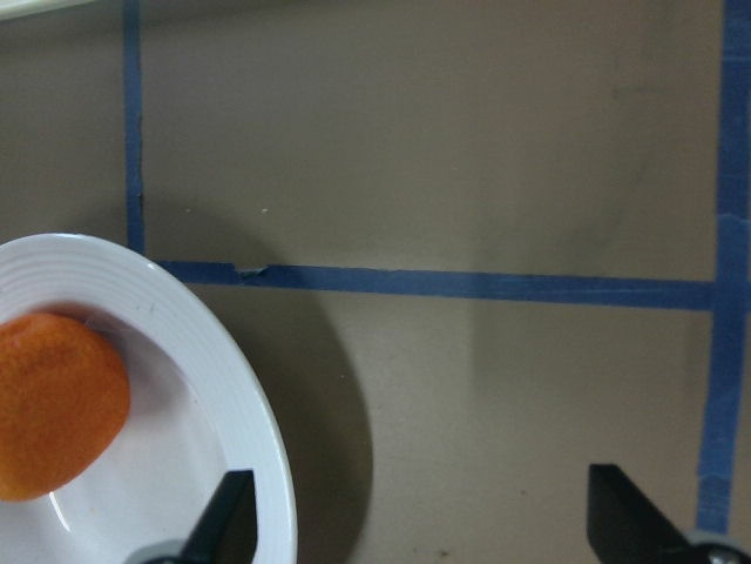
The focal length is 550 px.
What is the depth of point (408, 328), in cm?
21.7
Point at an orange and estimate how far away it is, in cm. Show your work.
Location: (63, 376)
Edge pixels: (65, 317), (65, 483)
Size in pixels = 483 − 317 = 166 px
Real size ≈ 6.8 cm
Depth = focal length × real size ÷ size in pixels = 550 × 6.8 ÷ 166 = 22.5 cm
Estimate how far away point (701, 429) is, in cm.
18.5
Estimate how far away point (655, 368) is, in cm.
18.8
